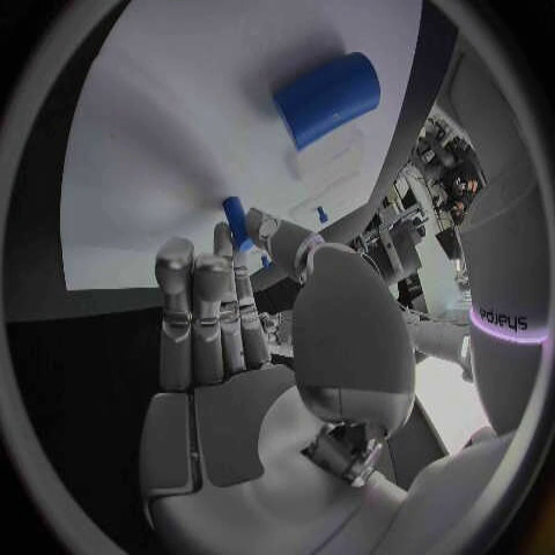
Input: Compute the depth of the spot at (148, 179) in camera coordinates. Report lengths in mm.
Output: 75
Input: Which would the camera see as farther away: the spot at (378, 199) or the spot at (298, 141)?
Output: spot at (378, 199)
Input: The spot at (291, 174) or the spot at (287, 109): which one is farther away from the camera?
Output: spot at (291, 174)
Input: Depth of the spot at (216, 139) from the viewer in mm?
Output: 82
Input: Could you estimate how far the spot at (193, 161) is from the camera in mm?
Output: 86
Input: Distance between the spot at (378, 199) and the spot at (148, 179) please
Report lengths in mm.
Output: 452
